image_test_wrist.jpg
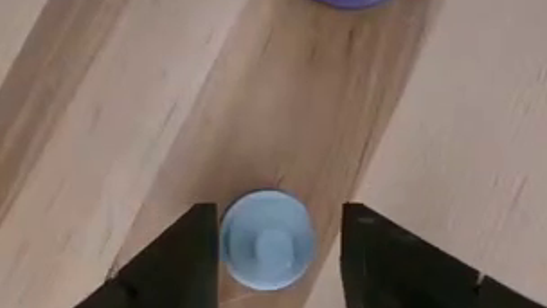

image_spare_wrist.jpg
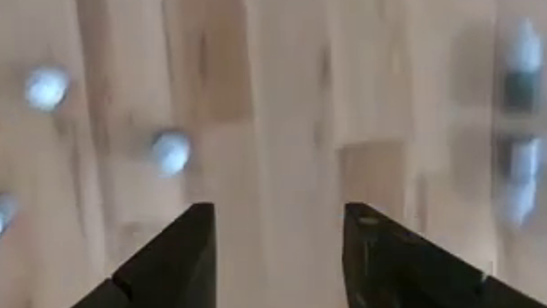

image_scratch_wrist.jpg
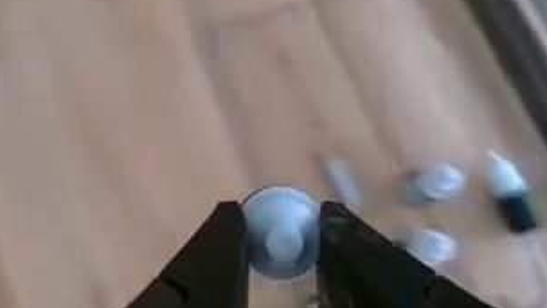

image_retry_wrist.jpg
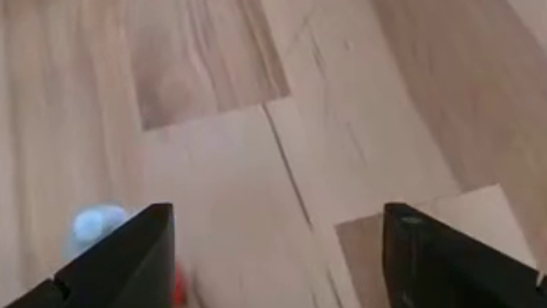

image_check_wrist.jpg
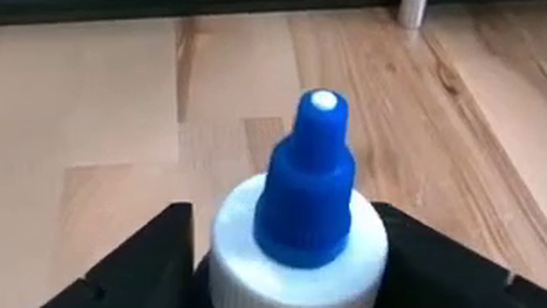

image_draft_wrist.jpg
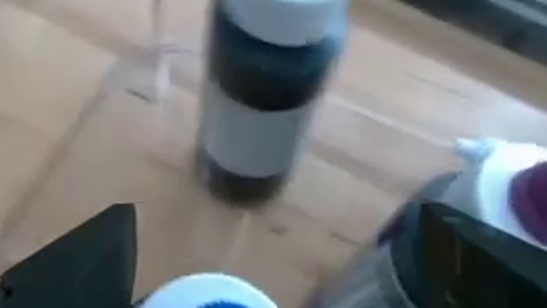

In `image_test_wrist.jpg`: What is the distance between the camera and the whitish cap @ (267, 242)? about 10.1 centimetres
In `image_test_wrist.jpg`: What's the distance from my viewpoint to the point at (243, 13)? about 14.2 centimetres
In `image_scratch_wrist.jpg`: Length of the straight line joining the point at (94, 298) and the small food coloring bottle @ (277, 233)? about 23.5 centimetres
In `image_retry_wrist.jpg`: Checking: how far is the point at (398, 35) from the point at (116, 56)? about 8.6 centimetres
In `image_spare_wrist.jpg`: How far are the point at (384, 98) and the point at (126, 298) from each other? about 27.4 centimetres
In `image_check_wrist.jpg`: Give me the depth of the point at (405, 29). about 30.2 centimetres
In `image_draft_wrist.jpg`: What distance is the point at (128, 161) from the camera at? about 20.8 centimetres
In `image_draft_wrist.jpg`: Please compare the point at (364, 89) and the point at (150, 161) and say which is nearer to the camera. the point at (150, 161)
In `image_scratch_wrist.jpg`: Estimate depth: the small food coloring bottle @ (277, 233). about 10.1 centimetres
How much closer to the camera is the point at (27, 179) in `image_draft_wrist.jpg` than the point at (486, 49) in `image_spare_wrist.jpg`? 13.3 centimetres
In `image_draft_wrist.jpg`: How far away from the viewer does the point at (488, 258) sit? about 8.4 centimetres
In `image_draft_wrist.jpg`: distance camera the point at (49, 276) about 7.4 centimetres
